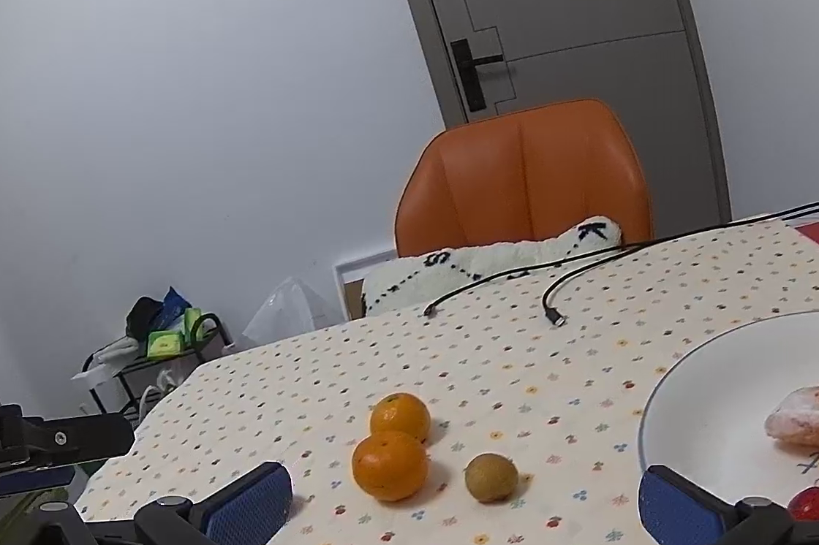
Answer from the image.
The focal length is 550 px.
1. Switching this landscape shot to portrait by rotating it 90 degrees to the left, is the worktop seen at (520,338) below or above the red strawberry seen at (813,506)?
Below
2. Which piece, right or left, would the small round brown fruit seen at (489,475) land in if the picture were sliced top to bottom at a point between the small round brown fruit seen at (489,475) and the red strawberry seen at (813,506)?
Left
